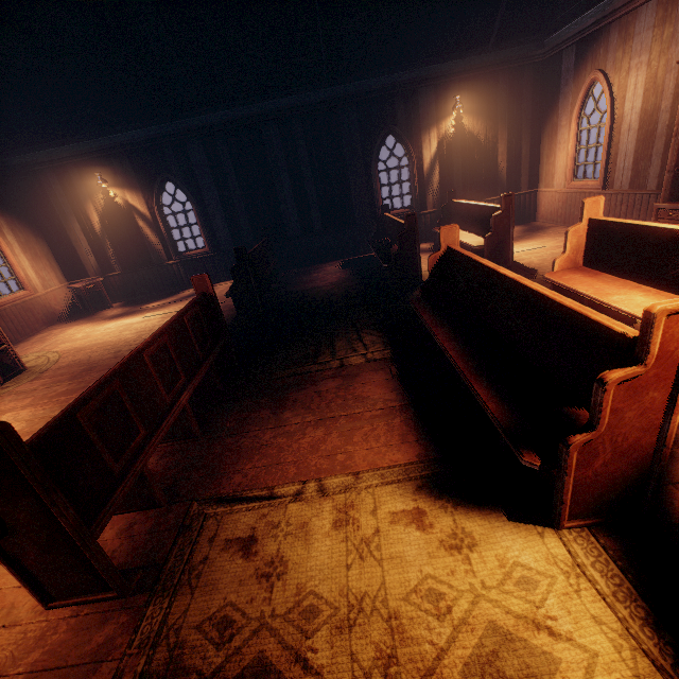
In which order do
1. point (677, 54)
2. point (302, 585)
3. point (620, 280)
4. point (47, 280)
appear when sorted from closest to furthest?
point (302, 585)
point (620, 280)
point (677, 54)
point (47, 280)

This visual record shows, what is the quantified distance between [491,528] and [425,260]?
6852mm

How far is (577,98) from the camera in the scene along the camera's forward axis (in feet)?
24.5

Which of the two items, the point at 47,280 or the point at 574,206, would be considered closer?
the point at 574,206

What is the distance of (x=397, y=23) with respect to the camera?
7.46m

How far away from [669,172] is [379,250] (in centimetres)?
481

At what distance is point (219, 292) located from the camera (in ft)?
29.8

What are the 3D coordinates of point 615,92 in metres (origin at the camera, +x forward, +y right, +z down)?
(6.50, 5.29, -4.73)

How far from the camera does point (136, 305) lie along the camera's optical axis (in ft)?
31.3

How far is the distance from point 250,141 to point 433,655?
1010cm

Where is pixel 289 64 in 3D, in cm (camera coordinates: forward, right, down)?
(787, -117, -638)

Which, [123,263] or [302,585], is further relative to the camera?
[123,263]

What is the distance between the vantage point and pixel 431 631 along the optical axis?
1.61 m

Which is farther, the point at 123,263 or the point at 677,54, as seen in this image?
the point at 123,263

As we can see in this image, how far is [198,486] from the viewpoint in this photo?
280 centimetres

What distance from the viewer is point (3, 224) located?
8.45 meters

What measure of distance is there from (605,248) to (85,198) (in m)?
11.6

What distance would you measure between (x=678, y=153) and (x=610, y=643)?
6.76 metres

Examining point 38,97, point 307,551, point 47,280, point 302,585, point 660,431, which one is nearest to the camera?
point 660,431

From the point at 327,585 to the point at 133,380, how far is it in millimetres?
1984

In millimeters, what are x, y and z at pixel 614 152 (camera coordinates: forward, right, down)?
(6766, 5486, -3732)

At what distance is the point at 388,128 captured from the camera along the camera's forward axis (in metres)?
8.66

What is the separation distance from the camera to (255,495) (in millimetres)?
2576
